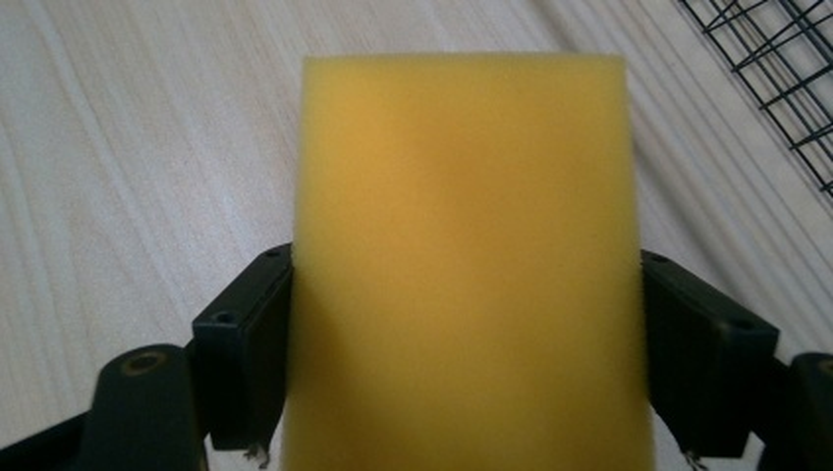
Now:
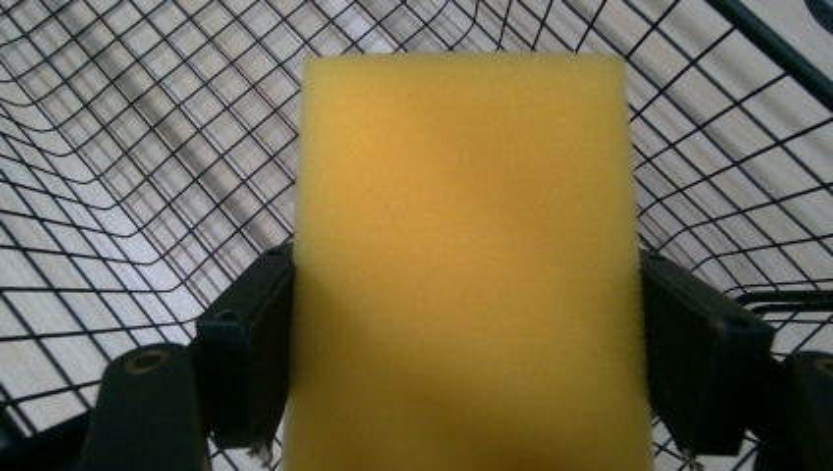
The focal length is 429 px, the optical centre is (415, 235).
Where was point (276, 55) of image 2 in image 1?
out of view
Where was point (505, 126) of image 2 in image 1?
moved
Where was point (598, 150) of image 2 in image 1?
moved
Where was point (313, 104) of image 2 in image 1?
moved
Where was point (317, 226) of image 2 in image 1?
moved
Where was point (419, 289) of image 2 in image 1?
moved
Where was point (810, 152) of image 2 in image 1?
out of view
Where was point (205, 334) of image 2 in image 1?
on the gripper
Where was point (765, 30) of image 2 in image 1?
moved
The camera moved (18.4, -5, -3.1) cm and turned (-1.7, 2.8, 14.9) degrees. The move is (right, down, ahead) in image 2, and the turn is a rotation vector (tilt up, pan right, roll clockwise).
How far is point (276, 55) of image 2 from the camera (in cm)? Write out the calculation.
In image 1: out of view, so can't triangulate
Depth by eye ≈ 16.2 cm
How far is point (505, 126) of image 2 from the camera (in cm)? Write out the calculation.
In image 1: it moved, so can't triangulate
Depth by eye ≈ 8.0 cm
